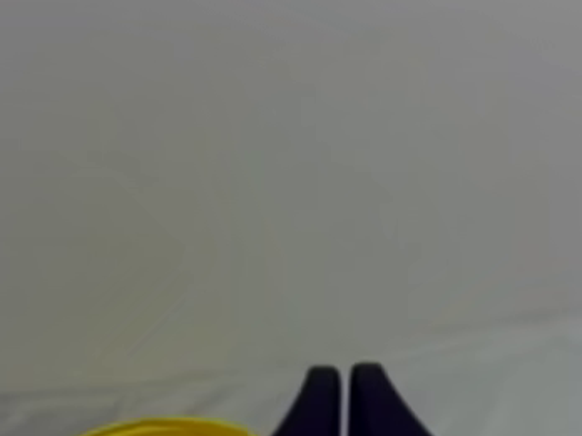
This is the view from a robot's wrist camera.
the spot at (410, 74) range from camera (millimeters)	640
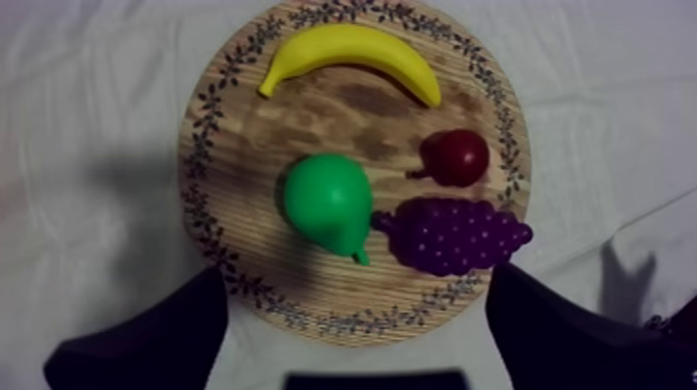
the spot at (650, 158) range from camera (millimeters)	424
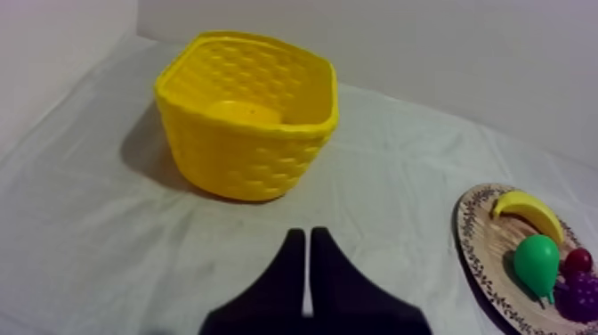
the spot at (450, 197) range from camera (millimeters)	486
